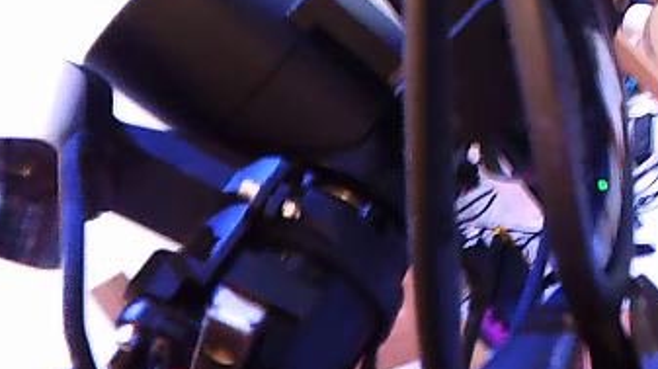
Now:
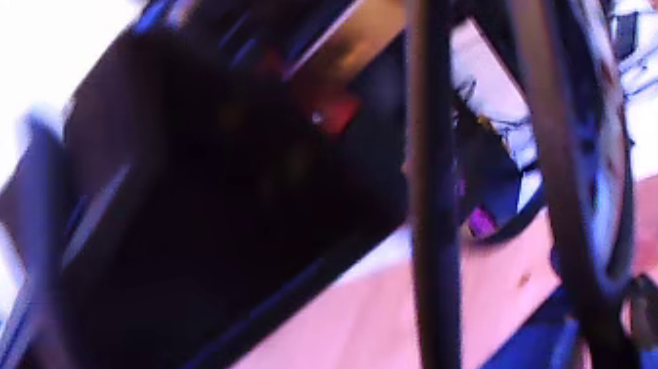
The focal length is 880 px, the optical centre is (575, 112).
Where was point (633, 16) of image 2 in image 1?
[647, 118]
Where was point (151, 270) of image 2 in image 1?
out of view
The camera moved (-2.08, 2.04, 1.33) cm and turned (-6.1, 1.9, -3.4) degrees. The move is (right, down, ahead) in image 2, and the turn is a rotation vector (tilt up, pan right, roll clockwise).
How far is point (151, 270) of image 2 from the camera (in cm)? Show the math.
In image 1: out of view, so can't triangulate
Depth by eye ~ 15.1 cm
